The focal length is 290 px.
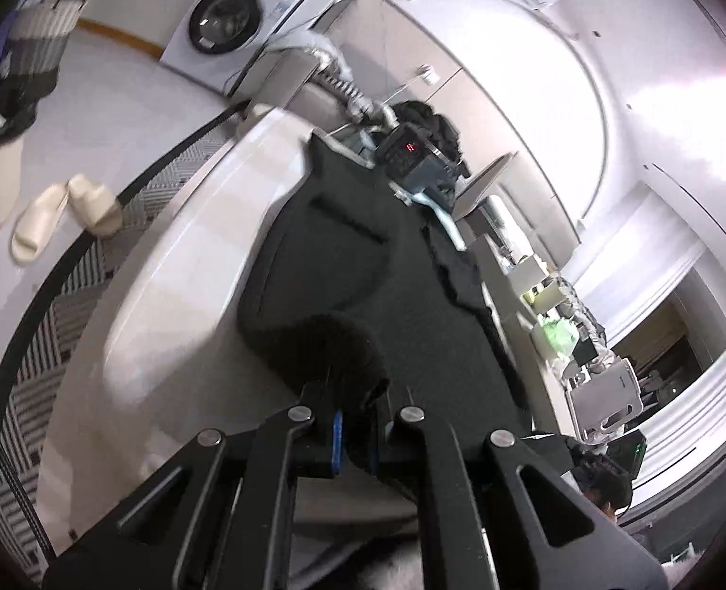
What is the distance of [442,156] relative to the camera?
1188 mm

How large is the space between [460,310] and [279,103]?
171.2 cm

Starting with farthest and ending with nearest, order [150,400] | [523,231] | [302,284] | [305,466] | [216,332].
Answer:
[523,231]
[302,284]
[216,332]
[150,400]
[305,466]

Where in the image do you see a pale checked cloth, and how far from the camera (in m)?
(183, 267), 0.217 m

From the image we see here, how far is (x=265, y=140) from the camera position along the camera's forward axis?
45.4cm

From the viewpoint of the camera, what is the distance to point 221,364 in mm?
199

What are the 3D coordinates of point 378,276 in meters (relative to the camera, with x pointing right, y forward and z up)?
(0.021, 0.392, 0.025)

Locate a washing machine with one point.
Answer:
(221, 30)

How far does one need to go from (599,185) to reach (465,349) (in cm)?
458.3

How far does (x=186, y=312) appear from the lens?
199 millimetres

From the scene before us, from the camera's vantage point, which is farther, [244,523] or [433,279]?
[433,279]

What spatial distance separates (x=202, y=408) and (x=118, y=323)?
8.6 centimetres

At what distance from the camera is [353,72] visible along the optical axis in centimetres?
204.2

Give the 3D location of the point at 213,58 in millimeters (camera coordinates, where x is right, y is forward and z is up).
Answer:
(-1065, 1353, 1677)

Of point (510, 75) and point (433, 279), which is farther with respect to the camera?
point (510, 75)

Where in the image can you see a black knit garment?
(364,267)

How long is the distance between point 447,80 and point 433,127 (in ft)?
2.276

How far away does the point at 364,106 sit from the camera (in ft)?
5.260

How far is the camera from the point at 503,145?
2.680 m

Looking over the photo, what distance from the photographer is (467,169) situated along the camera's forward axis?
2.199 metres
